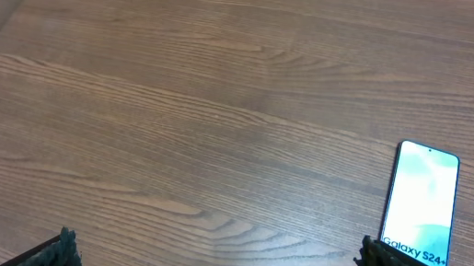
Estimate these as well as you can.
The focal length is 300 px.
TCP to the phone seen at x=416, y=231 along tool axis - 0.21 meters
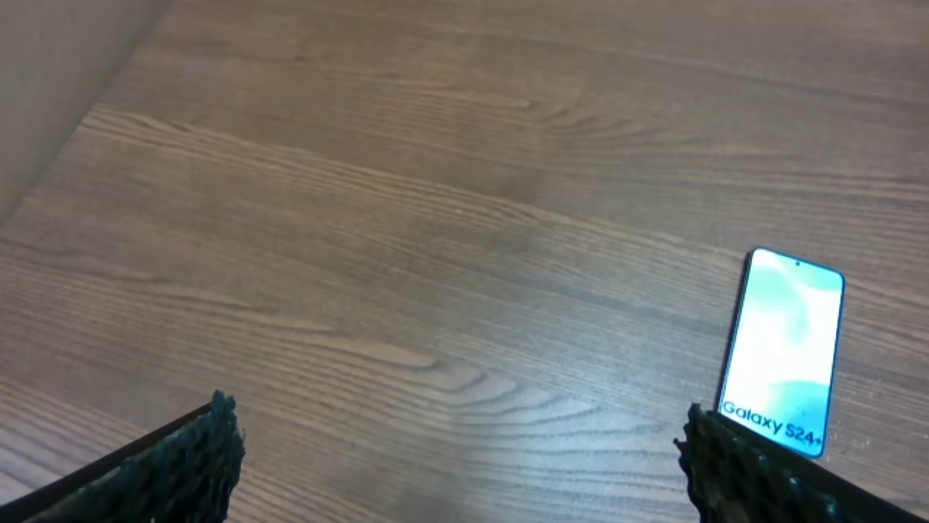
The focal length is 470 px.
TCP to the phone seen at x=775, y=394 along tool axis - 0.21 meters
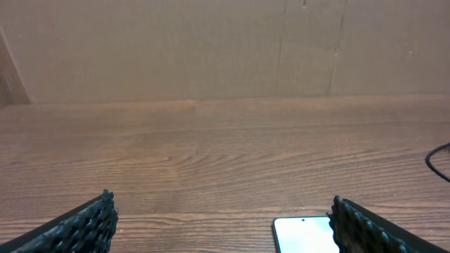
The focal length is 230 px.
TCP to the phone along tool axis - 0.11 meters
